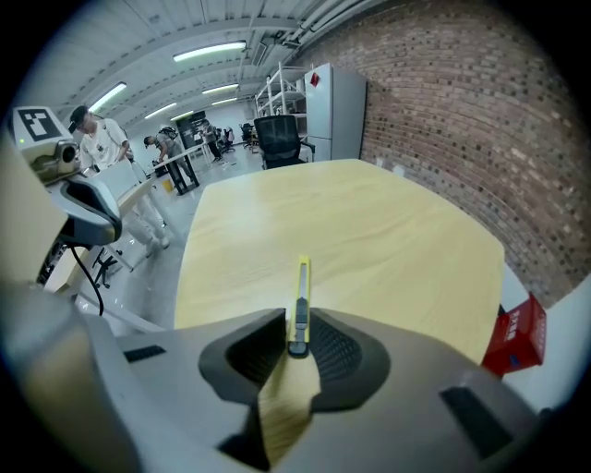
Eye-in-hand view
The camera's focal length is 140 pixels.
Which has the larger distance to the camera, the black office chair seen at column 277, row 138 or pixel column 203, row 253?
The black office chair seen at column 277, row 138.
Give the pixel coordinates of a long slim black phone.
Not in view.
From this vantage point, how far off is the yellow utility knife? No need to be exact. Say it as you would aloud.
Twelve centimetres.
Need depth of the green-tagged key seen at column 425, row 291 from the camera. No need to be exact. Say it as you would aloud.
Not in the image.
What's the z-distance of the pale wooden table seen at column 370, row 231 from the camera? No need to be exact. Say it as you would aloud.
Eighteen centimetres.
